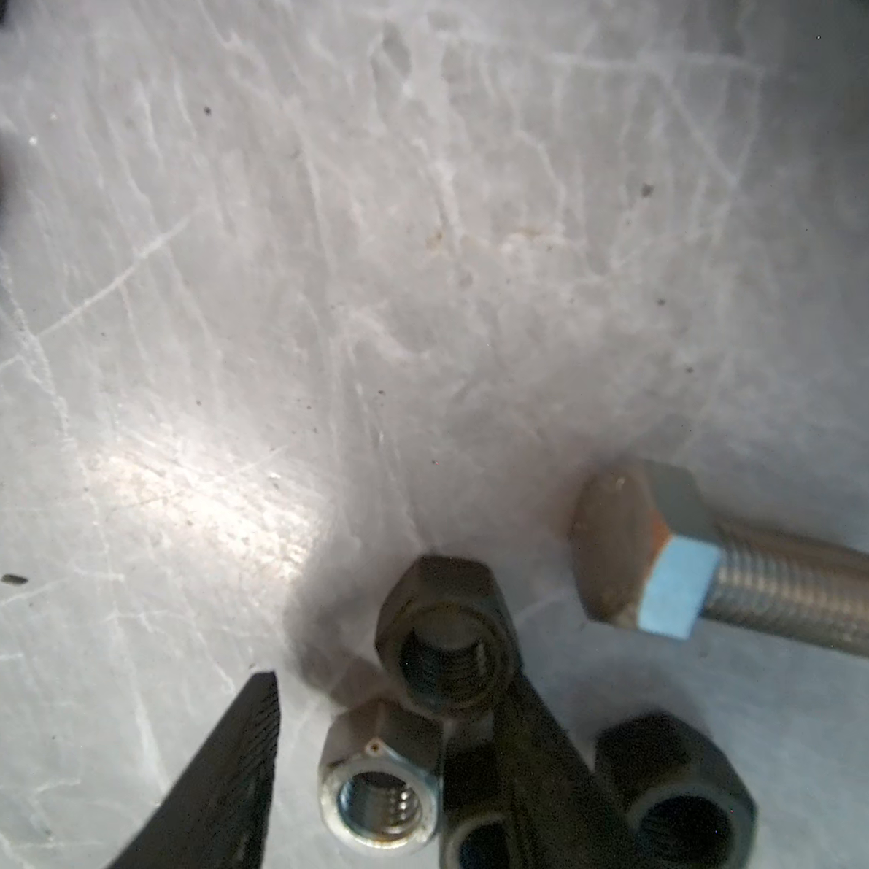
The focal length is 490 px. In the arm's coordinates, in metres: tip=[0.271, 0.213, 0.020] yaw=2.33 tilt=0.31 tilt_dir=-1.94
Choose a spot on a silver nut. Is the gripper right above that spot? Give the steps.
Silver nut: pixel (383, 748)
Going straight down, the gripper lands at: (385, 667)
Error right in the image ≈ 0.001 m
Error up in the image ≈ -0.009 m
Image right, in the arm's axes = (cos(yaw), sin(yaw)) = (cos(2.33), sin(2.33)) = (-0.688, 0.725)
Image up, in the arm's axes = (-sin(yaw), cos(yaw)) = (-0.725, -0.688)
Move = error right × image right + error up × image up = 0.001 × (-0.688, 0.725) + (-0.009) × (-0.725, -0.688) = (0.006, 0.007) m
New position = tip + move = (0.271, 0.213) + (0.006, 0.007) = (0.277, 0.220) m
Length of the move = √(0.006² + 0.007²) = 0.009 m
Lined up (within 0.02 m)? 0.009 < 0.02, so yes
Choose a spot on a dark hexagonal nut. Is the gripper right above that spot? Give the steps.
Dark hexagonal nut: pixel (446, 636)
Going straight down, the gripper lands at: (385, 667)
Error right in the image ≈ 0.012 m
Error up in the image ≈ 0.010 m
Image right, in the arm's axes = (cos(yaw), sin(yaw)) = (cos(2.33), sin(2.33)) = (-0.688, 0.725)
Image up, in the arm's axes = (-sin(yaw), cos(yaw)) = (-0.725, -0.688)
Move = error right × image right + error up × image up = 0.012 × (-0.688, 0.725) + 0.010 × (-0.725, -0.688) = (-0.016, 0.002) m
New position = tip + move = (0.271, 0.213) + (-0.016, 0.002) = (0.255, 0.215) m
Length of the move = √((-0.016)² + 0.002²) = 0.016 m
Lined up (within 0.02 m)? 0.016 < 0.02, so yes
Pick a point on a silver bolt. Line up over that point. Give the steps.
Silver bolt: pixel (670, 563)
Going straight down, the gripper lands at: (385, 667)
Error right in the image ≈ 0.042 m
Error up in the image ≈ 0.036 m
Image right, in the arm's axes = (cos(yaw), sin(yaw)) = (cos(2.33), sin(2.33)) = (-0.688, 0.725)
Image up, in the arm's axes = (-sin(yaw), cos(yaw)) = (-0.725, -0.688)
Move = error right × image right + error up × image up = 0.042 × (-0.688, 0.725) + 0.036 × (-0.725, -0.688) = (-0.055, 0.006) m
New position = tip + move = (0.271, 0.213) + (-0.055, 0.006) = (0.216, 0.219) m
Length of the move = √((-0.055)² + 0.006²) = 0.055 m
Lined up already (within 0.02 m)? 0.055 ≥ 0.02, so no
